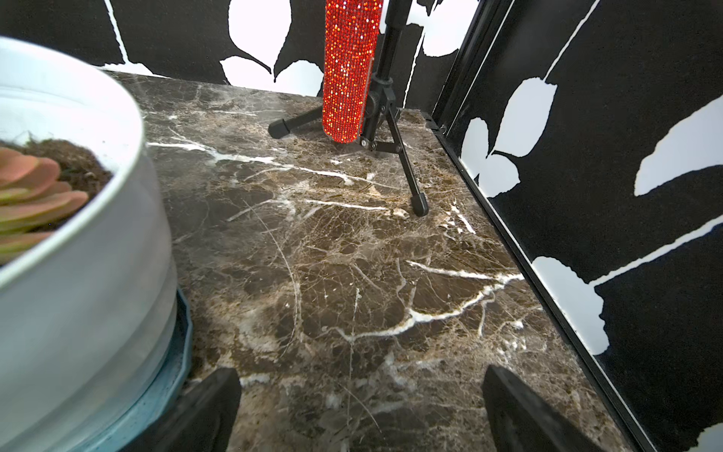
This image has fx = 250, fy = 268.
- the red sequinned handle seen at 352,16 forward separation from the fingertips along the gripper's axis (inches): 6
- L/R of the white ribbed pot seen at 89,289 w.r.t. gripper: left
- left-right and up-down from the gripper's centerline to the black tripod stand seen at 380,98 (inches; positive means right and down): [+1, -3]
- TCP advance needed to reach the black tripod stand seen at 380,98 (inches): 9
- up-down alignment to the red sequinned handle seen at 352,16, tool frame (inches; count down as positive): -5
